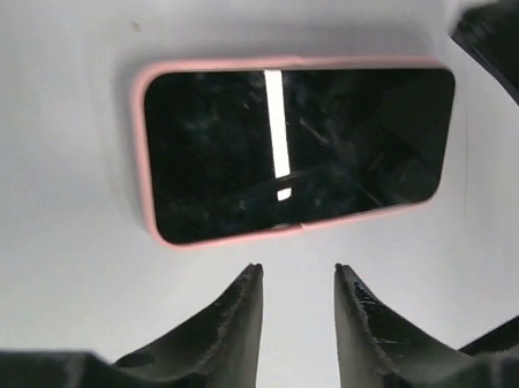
how wide the pink-rimmed phone is? In centimeters, please. No need to be exact. Approx. 8 cm.
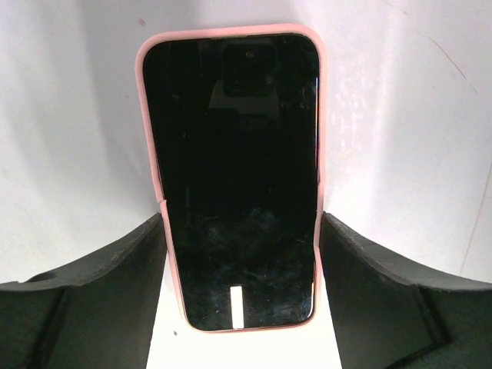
how wide the phone is? In centimeters, please. No need to be exact. Approx. 7 cm.
